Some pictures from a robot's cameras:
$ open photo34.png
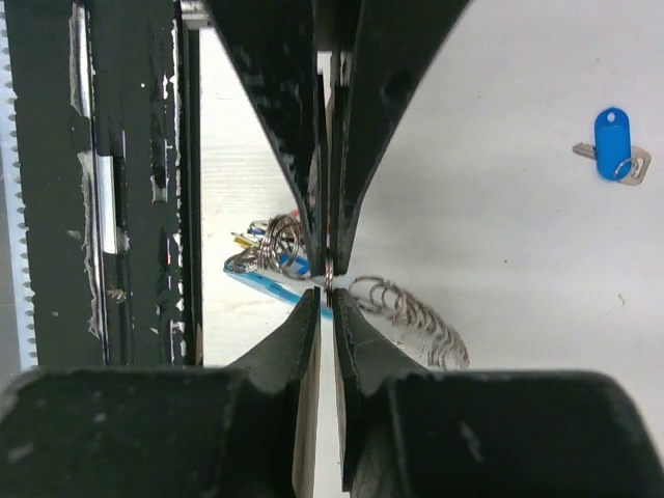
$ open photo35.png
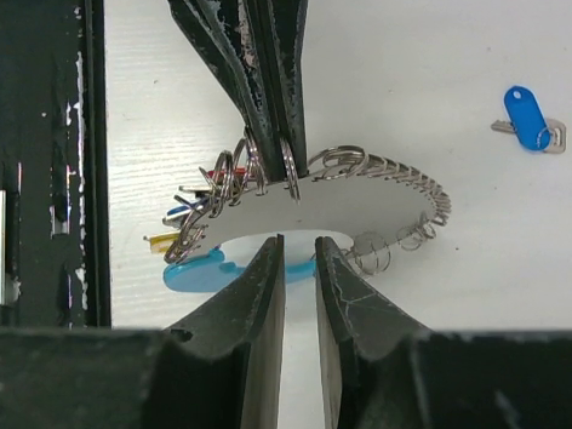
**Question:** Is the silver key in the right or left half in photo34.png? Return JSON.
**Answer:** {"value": "right"}

